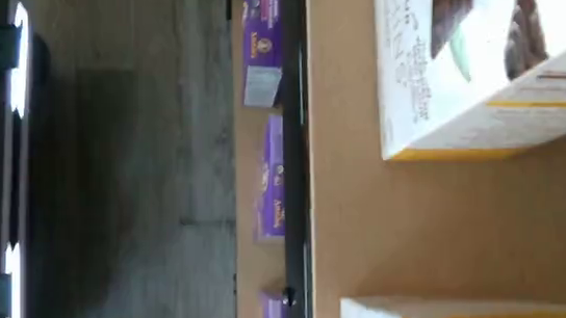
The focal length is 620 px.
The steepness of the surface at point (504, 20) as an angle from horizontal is 89 deg.
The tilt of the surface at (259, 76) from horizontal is 89 deg.
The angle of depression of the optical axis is 78 deg.
